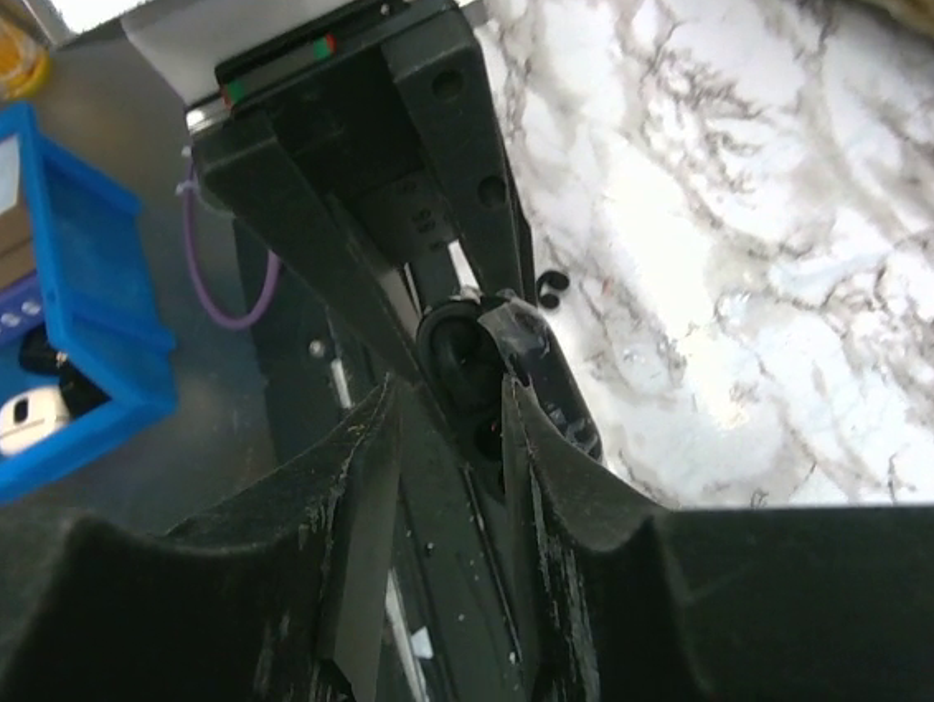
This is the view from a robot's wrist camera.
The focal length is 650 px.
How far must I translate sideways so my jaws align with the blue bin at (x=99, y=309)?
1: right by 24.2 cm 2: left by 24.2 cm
2

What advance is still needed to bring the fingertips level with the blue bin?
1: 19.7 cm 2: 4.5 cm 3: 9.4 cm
1

